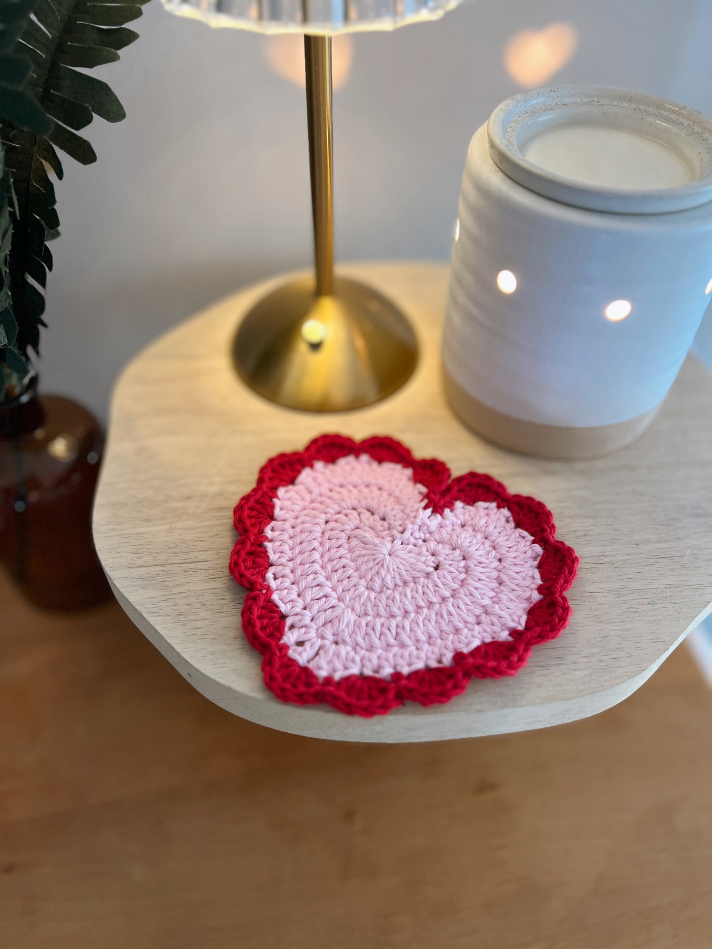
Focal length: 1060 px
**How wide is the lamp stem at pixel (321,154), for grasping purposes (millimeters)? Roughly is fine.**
I'd put it at 10 millimeters.

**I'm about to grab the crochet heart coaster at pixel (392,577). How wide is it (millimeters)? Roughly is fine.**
I'd put it at 134 millimeters.

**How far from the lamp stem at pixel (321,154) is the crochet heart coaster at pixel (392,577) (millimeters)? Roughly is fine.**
About 181 millimeters apart.

